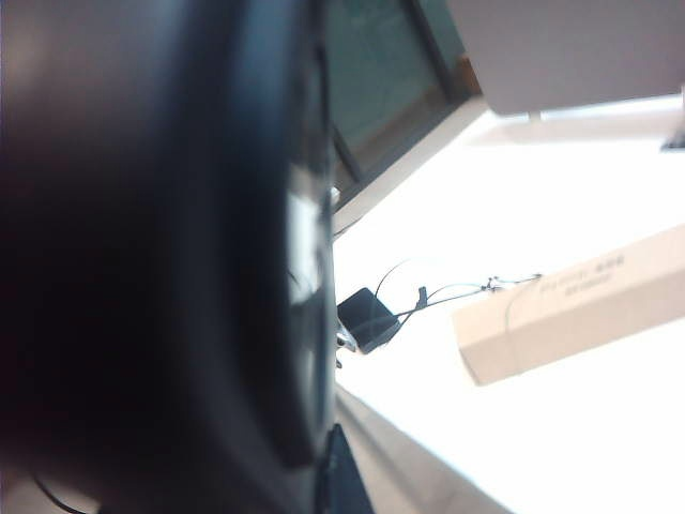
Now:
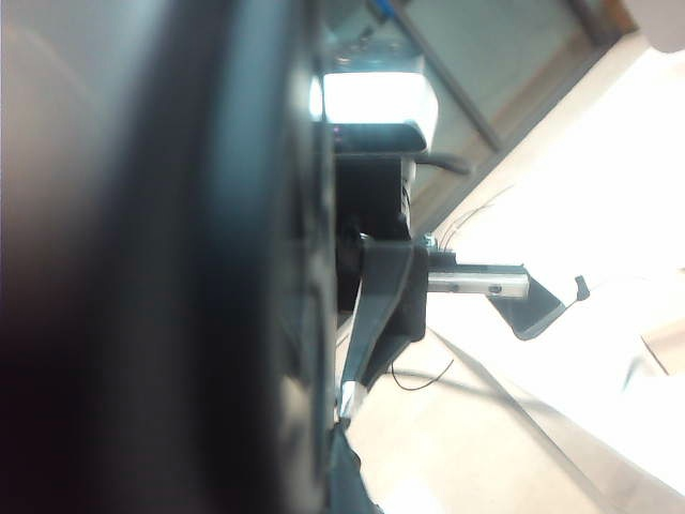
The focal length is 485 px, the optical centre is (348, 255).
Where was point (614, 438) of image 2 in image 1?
[435, 452]
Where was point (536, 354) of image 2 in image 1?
[375, 377]
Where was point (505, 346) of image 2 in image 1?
[348, 369]
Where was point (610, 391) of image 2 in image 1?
[434, 409]
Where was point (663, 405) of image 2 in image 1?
[475, 421]
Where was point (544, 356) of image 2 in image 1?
[381, 378]
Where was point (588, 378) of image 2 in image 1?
[416, 398]
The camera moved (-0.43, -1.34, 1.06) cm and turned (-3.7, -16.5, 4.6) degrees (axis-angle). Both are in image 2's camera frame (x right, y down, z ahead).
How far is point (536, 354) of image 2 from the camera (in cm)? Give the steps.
In image 1: (375, 377)
Lens distortion: small
Without the rotation = (375, 377) rotated by (3.7, 16.5, -4.6) degrees = (529, 342)
Disparity in y = 342 - 354 = -12 px
Pixels from centre = 342 - 255 = 87 px
Depth = (focal length * move down - pixels from centre * move ahead) / disparity = (485 * (-1.34) - 87 * 1.06) / (-12) = (-649.9 - 92.22) / (-12) = -742.12 / (-12) = 61.8 cm
